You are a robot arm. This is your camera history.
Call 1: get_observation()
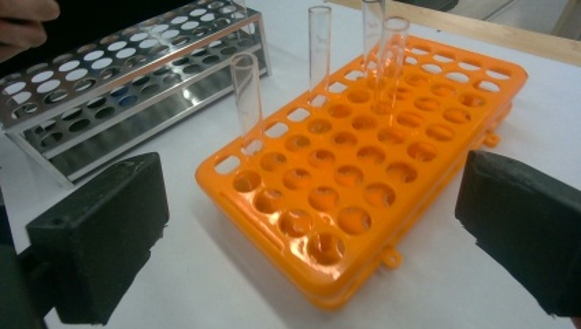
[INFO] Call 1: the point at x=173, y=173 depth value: 0.268 m
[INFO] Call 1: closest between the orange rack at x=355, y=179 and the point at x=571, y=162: the orange rack at x=355, y=179
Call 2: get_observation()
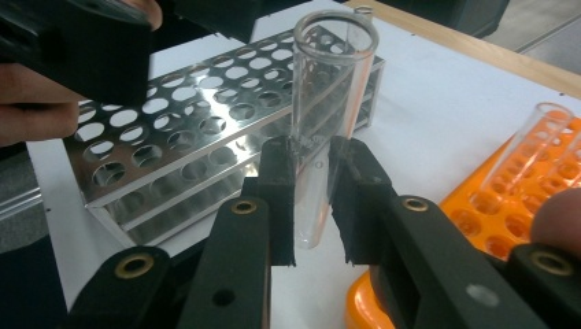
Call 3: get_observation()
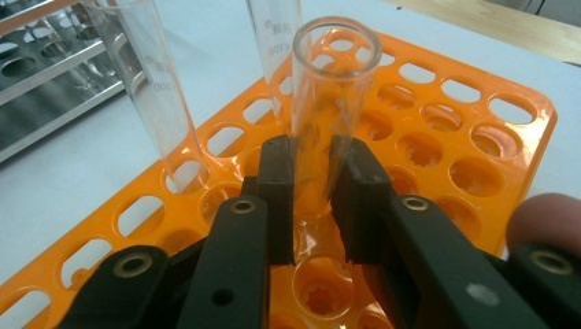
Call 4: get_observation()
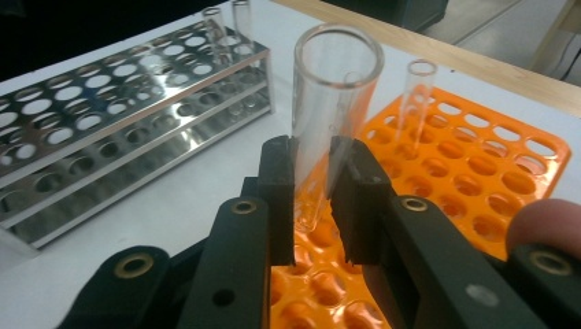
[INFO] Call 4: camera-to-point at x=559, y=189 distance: 0.244 m
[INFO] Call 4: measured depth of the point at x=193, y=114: 0.260 m
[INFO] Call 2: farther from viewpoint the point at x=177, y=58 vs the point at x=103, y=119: the point at x=177, y=58
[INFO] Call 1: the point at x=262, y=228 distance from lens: 0.165 m
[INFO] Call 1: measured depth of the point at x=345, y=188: 0.176 m
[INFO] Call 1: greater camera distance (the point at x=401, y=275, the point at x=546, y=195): the point at x=401, y=275
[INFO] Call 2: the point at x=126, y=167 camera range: 0.180 m
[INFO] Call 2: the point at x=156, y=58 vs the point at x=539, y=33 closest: the point at x=156, y=58
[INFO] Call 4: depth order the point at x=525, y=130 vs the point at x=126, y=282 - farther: the point at x=525, y=130
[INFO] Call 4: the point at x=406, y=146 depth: 0.214 m
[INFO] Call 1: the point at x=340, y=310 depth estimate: 0.177 m
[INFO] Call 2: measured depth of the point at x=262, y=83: 0.235 m
